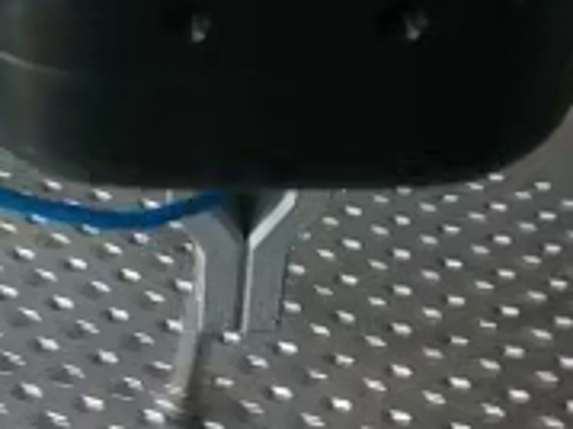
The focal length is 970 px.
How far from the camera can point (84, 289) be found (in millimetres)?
341

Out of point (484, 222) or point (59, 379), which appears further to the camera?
point (484, 222)

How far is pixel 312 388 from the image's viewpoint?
1.074ft

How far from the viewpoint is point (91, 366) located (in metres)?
0.314

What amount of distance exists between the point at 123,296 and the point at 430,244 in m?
0.128

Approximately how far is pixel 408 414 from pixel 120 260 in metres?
0.115

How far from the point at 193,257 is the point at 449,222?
11.0 cm

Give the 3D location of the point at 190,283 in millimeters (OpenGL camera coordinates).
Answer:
(-35, -25, -351)

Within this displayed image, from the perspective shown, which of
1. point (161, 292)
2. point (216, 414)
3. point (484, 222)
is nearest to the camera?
point (216, 414)

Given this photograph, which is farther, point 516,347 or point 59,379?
point 516,347

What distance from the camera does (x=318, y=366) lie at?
0.335 m

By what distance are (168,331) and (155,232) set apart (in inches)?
1.85

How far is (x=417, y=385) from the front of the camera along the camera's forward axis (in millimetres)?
338

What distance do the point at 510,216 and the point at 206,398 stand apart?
0.546 ft

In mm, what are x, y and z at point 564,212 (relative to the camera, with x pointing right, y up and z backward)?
(115, 0, -425)

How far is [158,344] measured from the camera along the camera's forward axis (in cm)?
32.7

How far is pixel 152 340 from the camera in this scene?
327mm

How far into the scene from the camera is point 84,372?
0.311 meters

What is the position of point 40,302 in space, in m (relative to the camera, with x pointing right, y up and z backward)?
(-0.085, -0.030, -0.330)

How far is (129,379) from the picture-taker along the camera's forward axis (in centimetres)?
31.3

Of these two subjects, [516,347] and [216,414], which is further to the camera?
[516,347]

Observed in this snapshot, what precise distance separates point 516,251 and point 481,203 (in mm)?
28

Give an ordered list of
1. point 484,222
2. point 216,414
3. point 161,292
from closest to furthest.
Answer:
point 216,414, point 161,292, point 484,222
